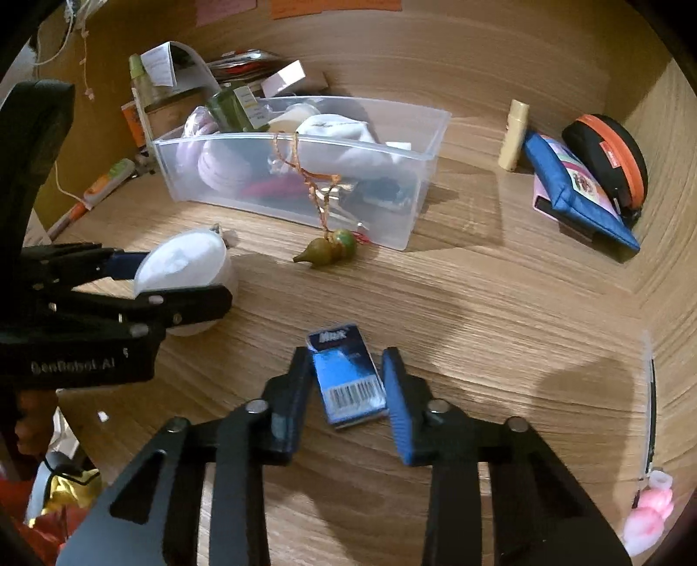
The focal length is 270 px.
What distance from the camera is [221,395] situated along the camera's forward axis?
0.116 metres

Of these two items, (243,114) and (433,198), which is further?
(433,198)

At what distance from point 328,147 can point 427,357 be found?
12.9 centimetres

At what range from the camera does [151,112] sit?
0.767ft

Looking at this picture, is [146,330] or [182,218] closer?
[146,330]

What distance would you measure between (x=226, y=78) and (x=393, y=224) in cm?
33.6

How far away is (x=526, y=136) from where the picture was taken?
258mm

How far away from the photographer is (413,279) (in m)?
0.165

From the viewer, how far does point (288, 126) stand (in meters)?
0.221

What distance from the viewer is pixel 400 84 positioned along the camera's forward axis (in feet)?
0.988

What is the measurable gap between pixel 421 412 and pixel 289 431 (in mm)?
40

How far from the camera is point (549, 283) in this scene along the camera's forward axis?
162 millimetres

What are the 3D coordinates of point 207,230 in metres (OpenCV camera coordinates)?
(-0.088, -0.038, 0.153)

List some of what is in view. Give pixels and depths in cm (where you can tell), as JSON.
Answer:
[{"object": "cream tube", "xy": [514, 135], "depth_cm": 25.0}, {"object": "blue pouch", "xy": [580, 192]}, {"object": "pink toy", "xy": [649, 518]}, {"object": "clear plastic bin", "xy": [405, 209]}, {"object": "small gourd charm", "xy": [331, 250], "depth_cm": 16.8}, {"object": "small blue box", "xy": [349, 379], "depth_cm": 11.5}]

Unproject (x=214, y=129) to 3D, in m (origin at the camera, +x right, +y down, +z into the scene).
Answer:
(-0.123, -0.151, 0.199)

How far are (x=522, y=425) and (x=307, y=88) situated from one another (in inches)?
16.80

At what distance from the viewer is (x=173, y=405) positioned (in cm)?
11.0

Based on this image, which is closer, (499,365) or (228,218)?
(499,365)
